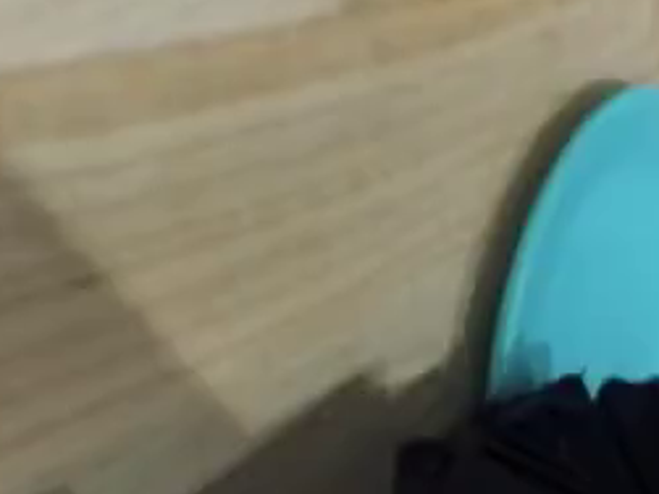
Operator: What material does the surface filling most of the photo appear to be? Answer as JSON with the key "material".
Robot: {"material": "wood"}
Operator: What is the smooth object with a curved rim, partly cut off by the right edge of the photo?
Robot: It looks like a plate or shallow dish.
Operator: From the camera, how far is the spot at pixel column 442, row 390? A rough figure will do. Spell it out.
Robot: Nineteen centimetres
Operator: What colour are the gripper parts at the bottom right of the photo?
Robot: Black
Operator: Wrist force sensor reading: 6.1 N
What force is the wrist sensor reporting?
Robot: 6.1 N
